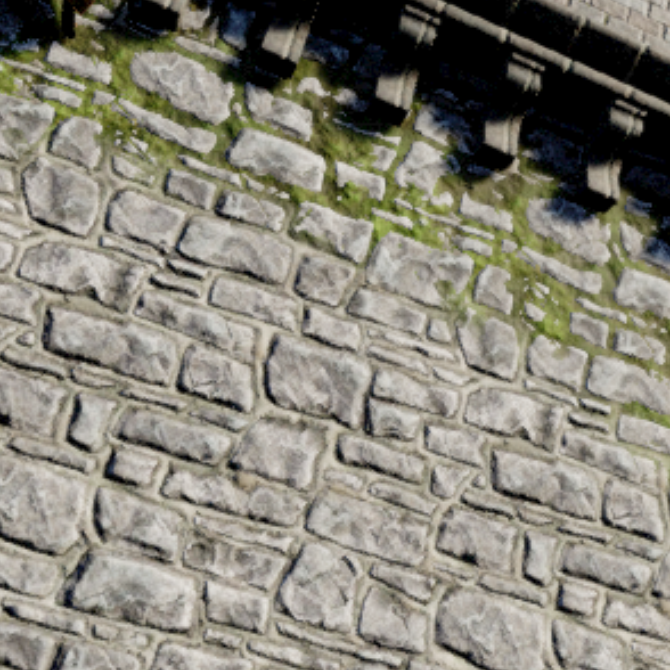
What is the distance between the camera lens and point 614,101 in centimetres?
705

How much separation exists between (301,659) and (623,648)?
8.38ft

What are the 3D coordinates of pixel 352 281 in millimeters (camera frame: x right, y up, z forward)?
(108, 384, 5966)

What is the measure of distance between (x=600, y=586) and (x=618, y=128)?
3931mm

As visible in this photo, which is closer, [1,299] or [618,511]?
[1,299]

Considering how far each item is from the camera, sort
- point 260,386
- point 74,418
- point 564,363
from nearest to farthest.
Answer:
point 74,418
point 260,386
point 564,363

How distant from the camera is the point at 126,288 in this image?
5335 millimetres

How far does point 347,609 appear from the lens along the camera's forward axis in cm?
495

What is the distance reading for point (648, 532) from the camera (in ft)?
19.6

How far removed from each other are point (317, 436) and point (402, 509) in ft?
2.73

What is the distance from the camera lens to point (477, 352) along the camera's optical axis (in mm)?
6092

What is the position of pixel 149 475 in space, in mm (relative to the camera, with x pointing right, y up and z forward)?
(-1294, -976, 4861)

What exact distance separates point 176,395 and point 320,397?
1.08 m

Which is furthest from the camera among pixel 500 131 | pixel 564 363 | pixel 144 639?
pixel 500 131

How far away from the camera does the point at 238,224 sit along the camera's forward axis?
19.1 ft

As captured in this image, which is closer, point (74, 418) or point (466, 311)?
point (74, 418)

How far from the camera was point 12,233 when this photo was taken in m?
5.21

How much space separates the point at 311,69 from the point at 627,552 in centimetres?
474

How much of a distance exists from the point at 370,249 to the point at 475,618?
118 inches

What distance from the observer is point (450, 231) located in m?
6.45

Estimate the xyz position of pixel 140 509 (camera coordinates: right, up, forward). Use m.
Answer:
(-1.34, -1.19, 4.75)

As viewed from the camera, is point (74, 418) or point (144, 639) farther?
point (74, 418)

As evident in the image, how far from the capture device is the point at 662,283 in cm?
697
